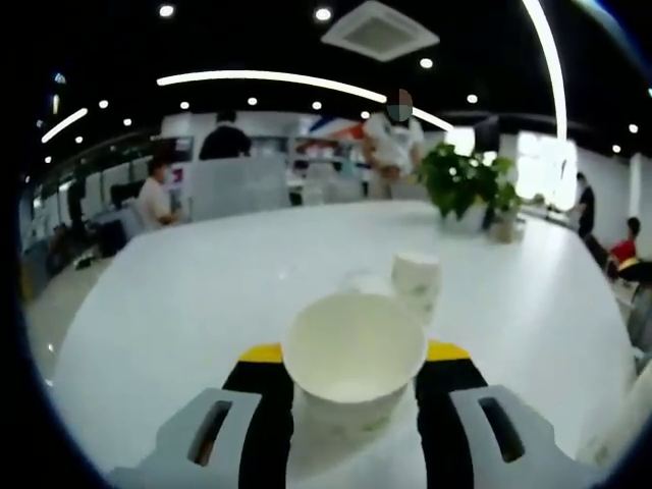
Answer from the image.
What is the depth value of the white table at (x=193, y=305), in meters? The camera is 0.249m from the white table at (x=193, y=305).
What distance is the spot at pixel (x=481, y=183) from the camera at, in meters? The spot at pixel (x=481, y=183) sits about 0.547m away.
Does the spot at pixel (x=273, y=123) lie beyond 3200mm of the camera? yes
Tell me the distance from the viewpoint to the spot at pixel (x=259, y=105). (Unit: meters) It's about 3.774m away.
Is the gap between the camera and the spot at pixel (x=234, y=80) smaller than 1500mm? no
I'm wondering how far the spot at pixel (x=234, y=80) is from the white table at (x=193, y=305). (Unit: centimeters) I'd say 485.2cm.
